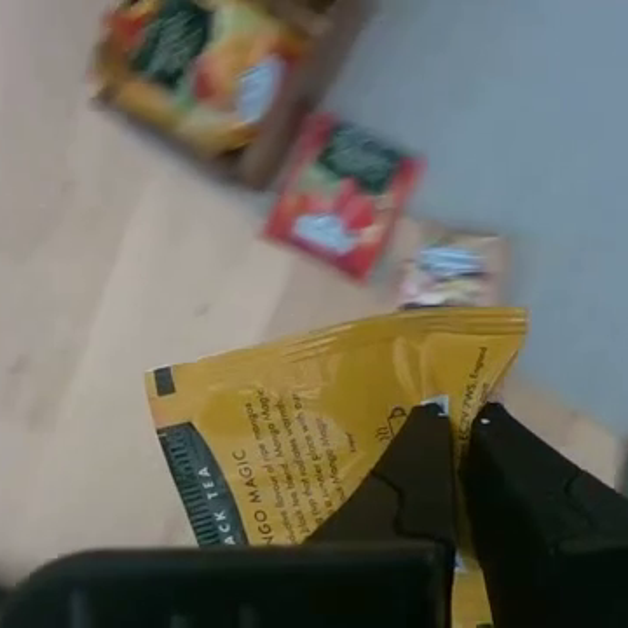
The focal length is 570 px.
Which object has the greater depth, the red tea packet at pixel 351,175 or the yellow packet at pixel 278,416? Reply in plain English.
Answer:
Comparing how far the red tea packet at pixel 351,175 and the yellow packet at pixel 278,416 are from the camera, the farther is the red tea packet.
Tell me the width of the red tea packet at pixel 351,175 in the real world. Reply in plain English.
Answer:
Edge to edge, the red tea packet at pixel 351,175 spans 6.4 cm.
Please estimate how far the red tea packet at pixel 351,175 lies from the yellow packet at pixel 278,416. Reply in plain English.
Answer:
The real-world distance between the red tea packet at pixel 351,175 and the yellow packet at pixel 278,416 is approximately 22.9 cm.
